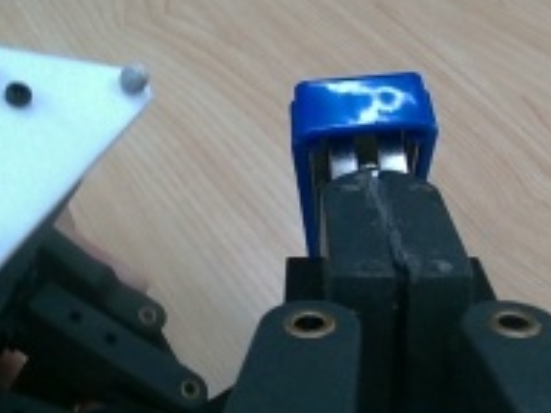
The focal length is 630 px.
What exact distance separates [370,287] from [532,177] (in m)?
0.22

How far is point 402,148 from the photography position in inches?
4.49

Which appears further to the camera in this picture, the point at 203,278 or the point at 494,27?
the point at 494,27

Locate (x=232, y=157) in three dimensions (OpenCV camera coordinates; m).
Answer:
(-0.019, -0.023, 0.294)

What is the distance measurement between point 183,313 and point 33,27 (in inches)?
9.34

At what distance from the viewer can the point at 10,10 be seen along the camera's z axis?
0.40 m

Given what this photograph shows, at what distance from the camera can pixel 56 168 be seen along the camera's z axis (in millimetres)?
105

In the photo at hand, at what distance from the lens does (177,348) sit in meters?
0.23

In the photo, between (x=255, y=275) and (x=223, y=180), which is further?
(x=223, y=180)

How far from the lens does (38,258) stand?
15.6 centimetres

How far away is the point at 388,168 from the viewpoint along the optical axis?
106mm

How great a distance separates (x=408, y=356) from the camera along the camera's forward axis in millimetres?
76

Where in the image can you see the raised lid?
(362, 108)

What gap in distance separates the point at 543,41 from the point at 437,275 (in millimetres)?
306

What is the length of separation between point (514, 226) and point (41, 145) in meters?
0.20

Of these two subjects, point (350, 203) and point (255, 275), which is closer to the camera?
point (350, 203)

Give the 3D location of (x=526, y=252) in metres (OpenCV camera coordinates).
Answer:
(0.099, 0.018, 0.241)

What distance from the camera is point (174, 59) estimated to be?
1.152 feet
